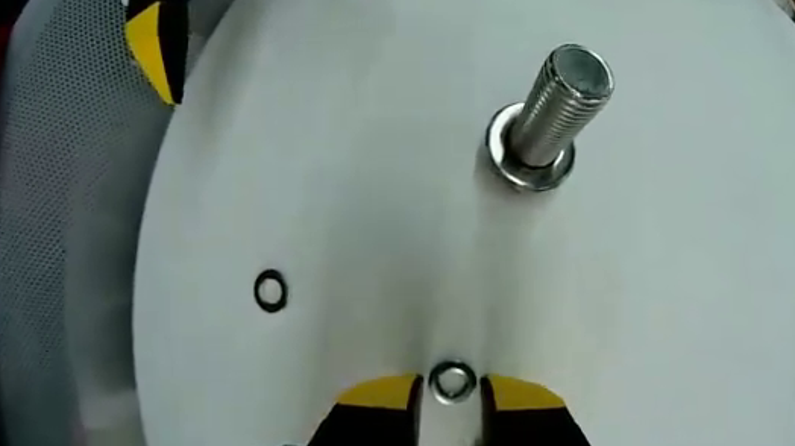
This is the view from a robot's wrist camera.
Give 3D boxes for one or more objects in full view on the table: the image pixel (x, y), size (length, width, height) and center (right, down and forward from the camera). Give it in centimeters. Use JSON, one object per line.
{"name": "silver metal bolt", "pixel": [530, 143], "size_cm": [3.5, 2.6, 6.8], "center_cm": [4.5, -3.0, 9.5]}

